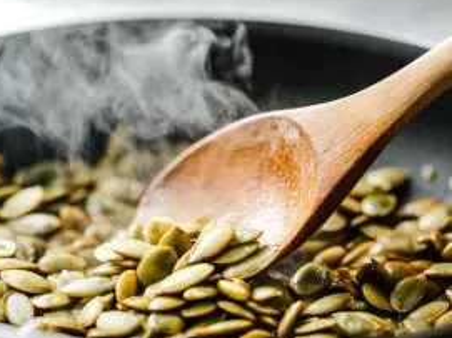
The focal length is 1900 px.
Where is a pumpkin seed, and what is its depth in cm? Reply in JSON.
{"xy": [180, 280], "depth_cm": 34.4}
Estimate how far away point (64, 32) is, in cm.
41.4
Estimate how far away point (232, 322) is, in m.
0.332
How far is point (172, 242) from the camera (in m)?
0.362
